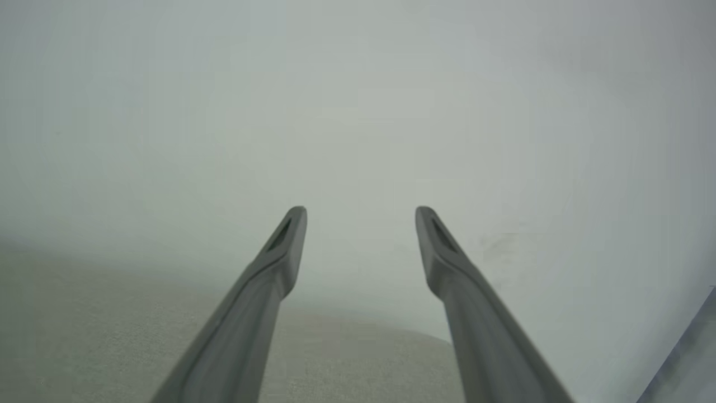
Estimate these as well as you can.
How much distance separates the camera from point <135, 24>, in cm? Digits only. 44.3
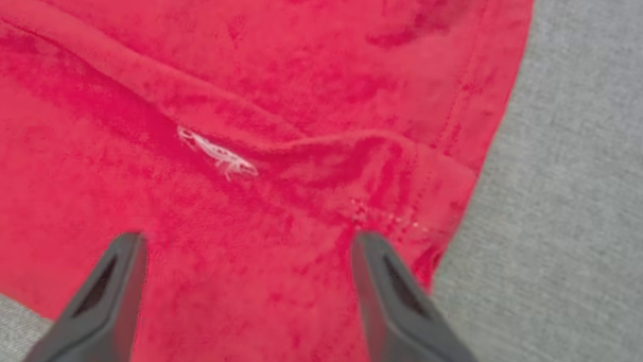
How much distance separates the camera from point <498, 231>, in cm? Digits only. 17.3
